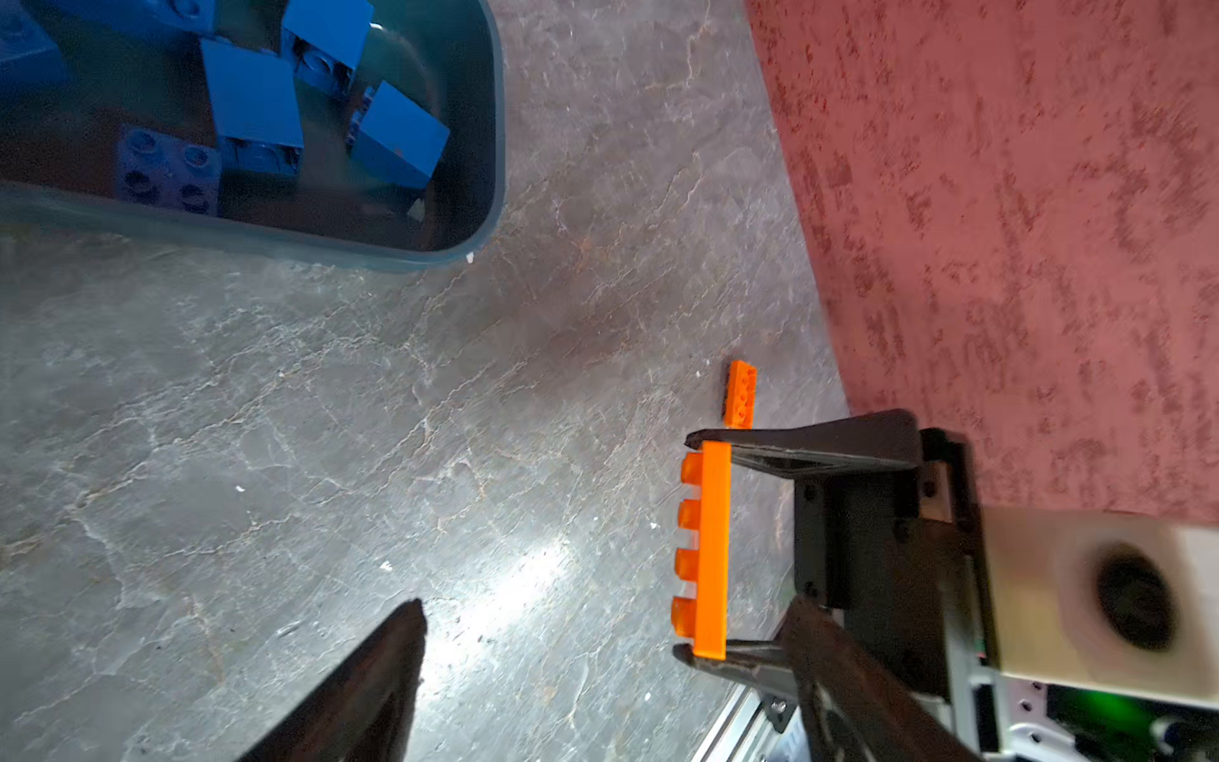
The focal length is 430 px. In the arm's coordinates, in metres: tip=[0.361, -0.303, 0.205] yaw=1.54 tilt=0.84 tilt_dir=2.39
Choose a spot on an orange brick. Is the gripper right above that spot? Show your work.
Orange brick: pixel (715, 547)
Where the gripper would land: (399, 509)
Gap right in the picture ≈ 0.061 m
Gap up in the picture ≈ 0.004 m
Picture right, in the arm's axes = (cos(yaw), sin(yaw)) = (cos(1.54), sin(1.54)) = (0.031, 1.000)
Picture up, in the arm's axes = (-sin(yaw), cos(yaw)) = (-1.000, 0.031)
Move = gap right × picture right + gap up × picture up = 0.061 × (0.031, 1.000) + 0.004 × (-1.000, 0.031) = (-0.002, 0.061) m
New position = tip + move = (0.361, -0.303) + (-0.002, 0.061) = (0.359, -0.242) m
Distance to move = √((-0.002)² + 0.061²) = 0.061 m
Lined up (within 0.02 m)? 0.061 ≥ 0.02, so no
